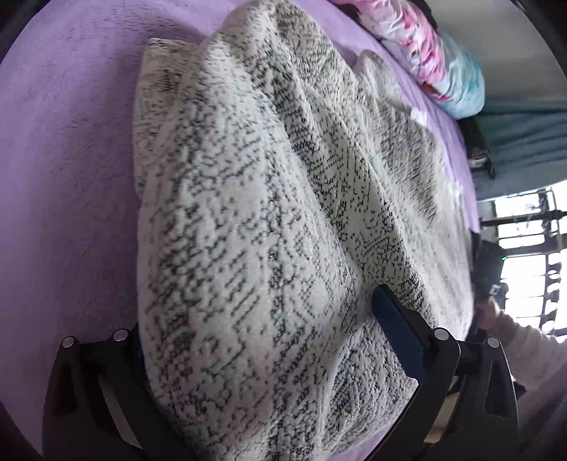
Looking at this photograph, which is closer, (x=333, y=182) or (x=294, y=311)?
(x=294, y=311)

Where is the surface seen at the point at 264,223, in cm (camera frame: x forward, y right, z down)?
(6.6, -0.5, -0.2)

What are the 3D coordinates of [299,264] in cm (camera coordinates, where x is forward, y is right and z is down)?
(7.4, 0.6, 1.1)

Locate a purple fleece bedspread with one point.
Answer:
[67, 141]

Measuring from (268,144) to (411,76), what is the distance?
0.705 m

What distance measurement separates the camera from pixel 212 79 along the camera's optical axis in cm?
6.1

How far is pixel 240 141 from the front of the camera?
65 mm

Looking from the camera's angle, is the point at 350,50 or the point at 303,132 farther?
the point at 350,50

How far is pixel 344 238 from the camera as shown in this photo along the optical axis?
4.25 inches

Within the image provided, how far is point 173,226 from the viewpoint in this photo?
0.167ft

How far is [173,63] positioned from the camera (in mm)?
68

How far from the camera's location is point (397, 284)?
0.102m

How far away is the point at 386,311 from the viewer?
9.3cm

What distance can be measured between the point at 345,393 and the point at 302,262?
7.7 cm

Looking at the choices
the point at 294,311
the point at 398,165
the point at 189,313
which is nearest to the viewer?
the point at 189,313

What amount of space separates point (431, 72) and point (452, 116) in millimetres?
390

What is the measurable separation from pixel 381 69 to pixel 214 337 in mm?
328

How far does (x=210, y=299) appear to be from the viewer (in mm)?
51
